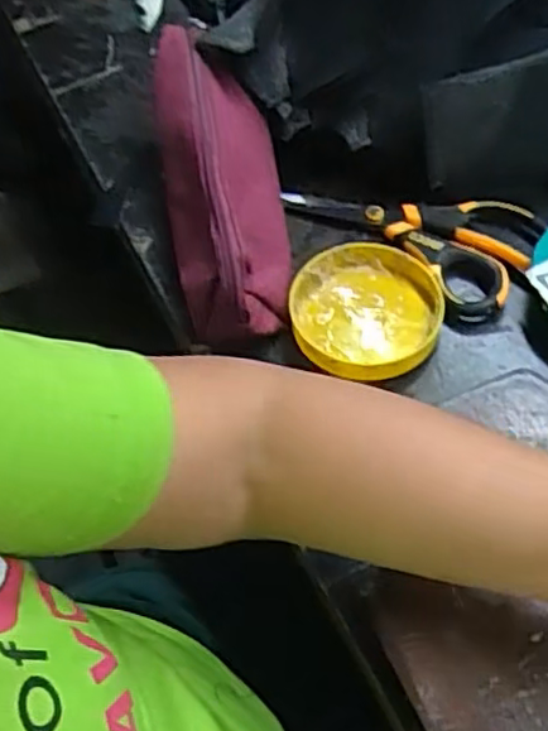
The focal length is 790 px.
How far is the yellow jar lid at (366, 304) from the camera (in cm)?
49.9
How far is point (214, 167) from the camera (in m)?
0.478
